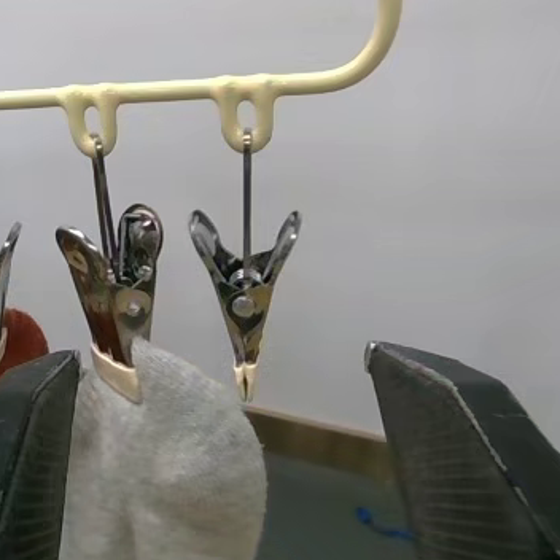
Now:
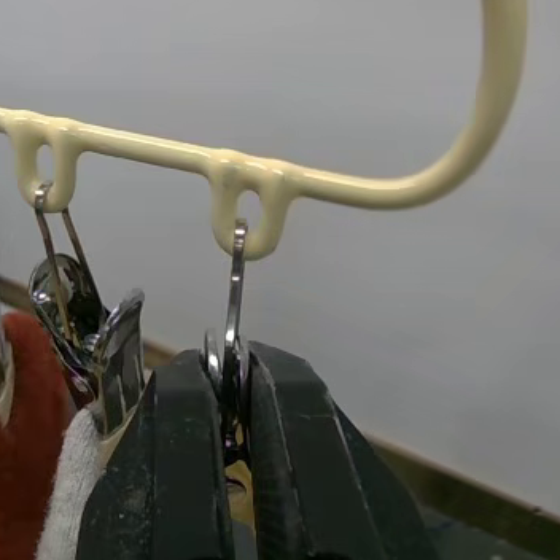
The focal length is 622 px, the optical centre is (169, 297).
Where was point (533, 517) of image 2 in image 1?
hidden
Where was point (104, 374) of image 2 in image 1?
moved
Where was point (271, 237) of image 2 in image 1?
moved
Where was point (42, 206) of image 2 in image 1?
moved
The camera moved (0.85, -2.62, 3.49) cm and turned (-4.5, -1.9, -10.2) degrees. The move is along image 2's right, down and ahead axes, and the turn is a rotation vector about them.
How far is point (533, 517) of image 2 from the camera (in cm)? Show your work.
In image 1: hidden, so can't triangulate
Estimated depth ~ 97.0 cm
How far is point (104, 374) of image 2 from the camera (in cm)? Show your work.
In image 1: it moved, so can't triangulate
Estimated depth ~ 11.3 cm
